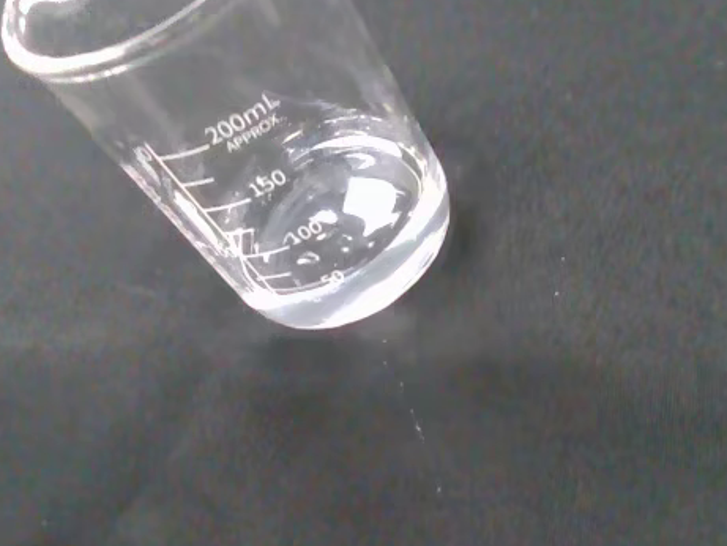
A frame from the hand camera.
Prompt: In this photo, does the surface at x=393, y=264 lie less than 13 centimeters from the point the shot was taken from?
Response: No

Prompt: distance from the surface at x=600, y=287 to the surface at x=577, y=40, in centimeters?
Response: 8.8 centimeters or so.

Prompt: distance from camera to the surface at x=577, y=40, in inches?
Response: About 10.7 inches from the camera.

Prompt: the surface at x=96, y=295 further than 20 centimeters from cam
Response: Yes

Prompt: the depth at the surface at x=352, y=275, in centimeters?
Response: That's 23.4 centimeters.

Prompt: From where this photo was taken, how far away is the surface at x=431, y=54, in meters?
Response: The depth is 0.295 meters.

